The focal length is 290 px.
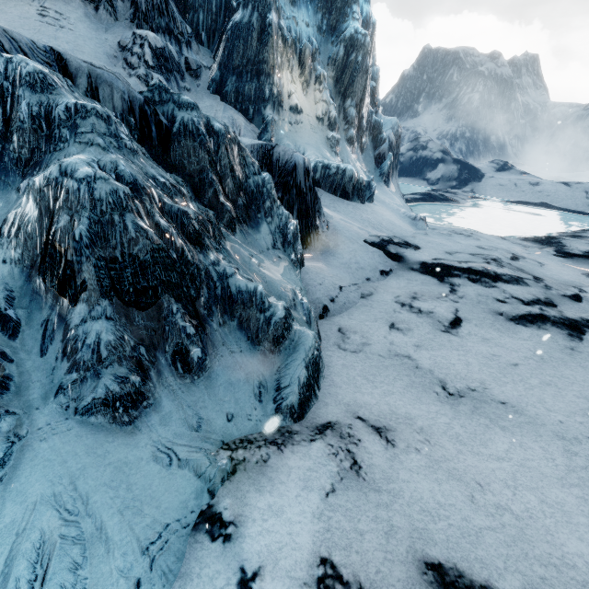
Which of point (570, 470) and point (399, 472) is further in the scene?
point (570, 470)

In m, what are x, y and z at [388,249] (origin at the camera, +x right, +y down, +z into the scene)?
(3.44, -1.63, 10.73)

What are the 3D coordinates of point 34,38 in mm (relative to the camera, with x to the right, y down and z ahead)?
(-9001, -8873, 10195)

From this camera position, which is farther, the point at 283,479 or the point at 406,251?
the point at 406,251

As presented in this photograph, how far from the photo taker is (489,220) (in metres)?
23.7

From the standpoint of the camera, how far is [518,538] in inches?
128

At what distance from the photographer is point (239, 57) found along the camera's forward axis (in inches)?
524

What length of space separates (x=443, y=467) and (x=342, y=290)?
4658 mm

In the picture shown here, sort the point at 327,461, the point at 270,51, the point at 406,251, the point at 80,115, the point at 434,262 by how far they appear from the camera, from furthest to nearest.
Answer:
1. the point at 270,51
2. the point at 406,251
3. the point at 434,262
4. the point at 80,115
5. the point at 327,461

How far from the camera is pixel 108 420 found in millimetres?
3213

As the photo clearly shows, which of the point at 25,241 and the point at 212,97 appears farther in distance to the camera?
the point at 212,97

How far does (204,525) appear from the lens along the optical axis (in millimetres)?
2955

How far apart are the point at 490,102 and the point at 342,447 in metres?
99.4

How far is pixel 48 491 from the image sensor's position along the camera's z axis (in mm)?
2654

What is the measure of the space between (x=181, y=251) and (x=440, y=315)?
6165 millimetres

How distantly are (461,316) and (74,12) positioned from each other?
18.4m

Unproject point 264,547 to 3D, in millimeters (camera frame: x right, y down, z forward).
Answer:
(-288, 2431, 2834)

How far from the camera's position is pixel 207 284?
14.8ft

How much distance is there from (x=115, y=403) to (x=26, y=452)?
2.56 feet

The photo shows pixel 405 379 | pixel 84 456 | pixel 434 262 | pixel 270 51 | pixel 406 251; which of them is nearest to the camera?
pixel 84 456

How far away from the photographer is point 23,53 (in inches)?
181

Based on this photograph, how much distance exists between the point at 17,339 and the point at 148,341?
128cm

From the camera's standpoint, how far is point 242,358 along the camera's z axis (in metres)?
4.44
